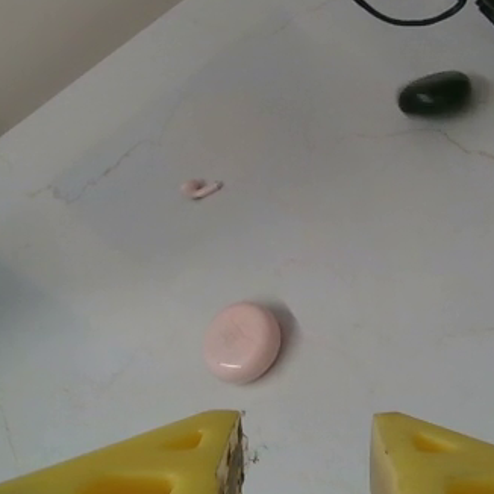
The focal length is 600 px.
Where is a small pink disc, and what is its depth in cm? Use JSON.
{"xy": [243, 343], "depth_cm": 34.0}
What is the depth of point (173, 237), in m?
0.45
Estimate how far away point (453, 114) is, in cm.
40.2
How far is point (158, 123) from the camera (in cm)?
55.0
